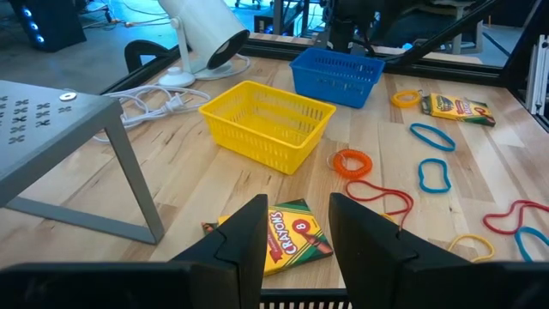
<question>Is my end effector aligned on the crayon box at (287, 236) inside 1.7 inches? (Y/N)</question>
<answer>N.</answer>
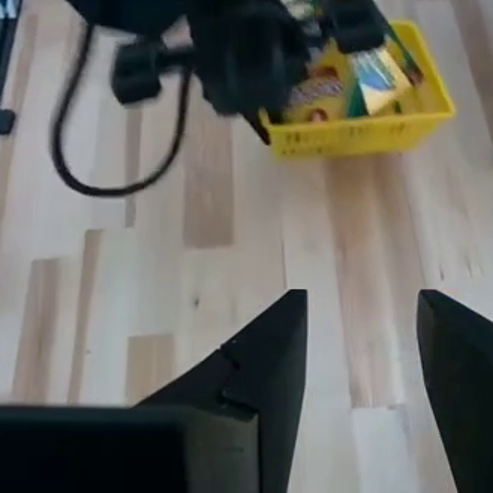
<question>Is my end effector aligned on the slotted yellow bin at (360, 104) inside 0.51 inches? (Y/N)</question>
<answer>N.</answer>
